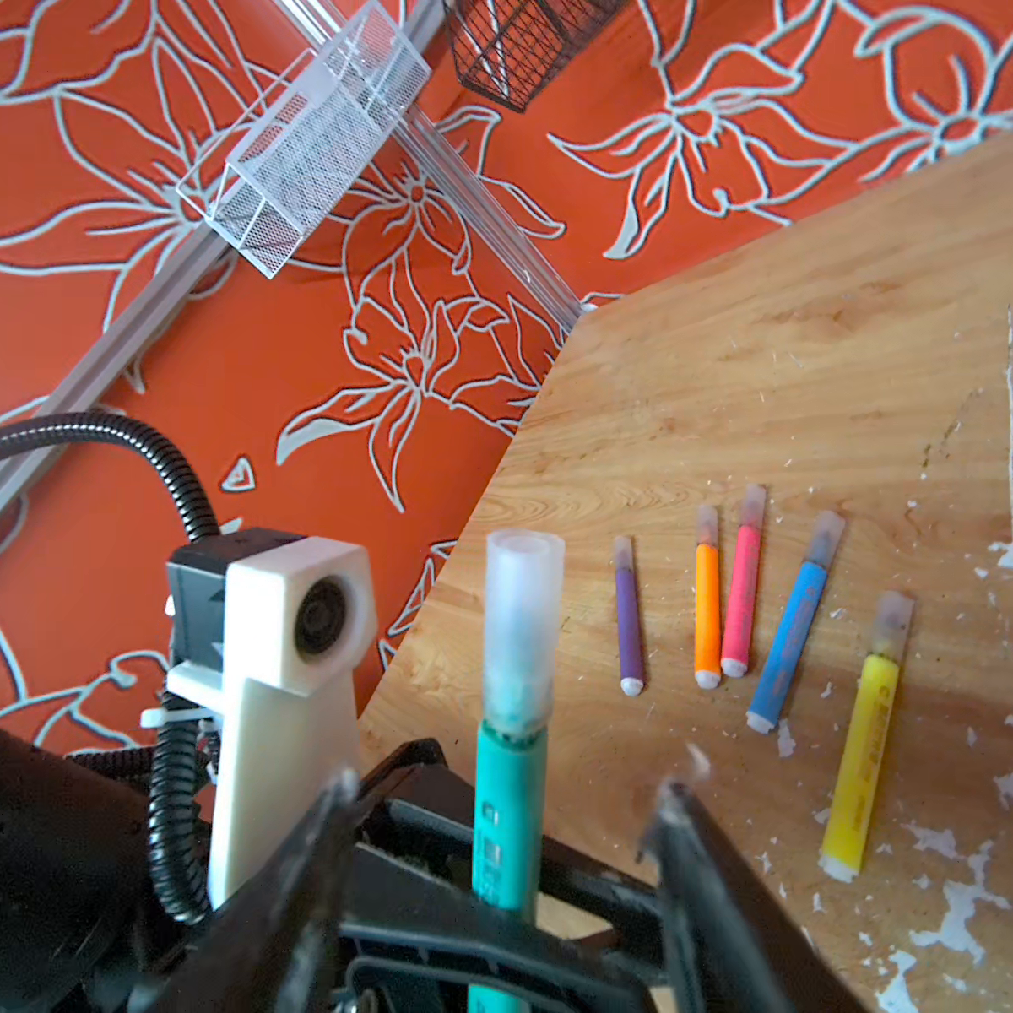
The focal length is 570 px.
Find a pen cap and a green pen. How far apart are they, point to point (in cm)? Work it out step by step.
Pen cap: pixel (522, 614), depth ~ 10.9 cm
Green pen: pixel (506, 834), depth ~ 11.7 cm
Difference in the image plane ~ 4.4 cm
Depth difference = 11.7 - 10.9 = 0.8 cm
Straight-line distance = sqrt(difference in the image plane**2 + depth difference**2) = sqrt(4.4**2 + 0.8**2) = 4.5 cm
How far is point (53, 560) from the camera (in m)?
0.56
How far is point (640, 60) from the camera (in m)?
0.58
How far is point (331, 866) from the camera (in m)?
0.08
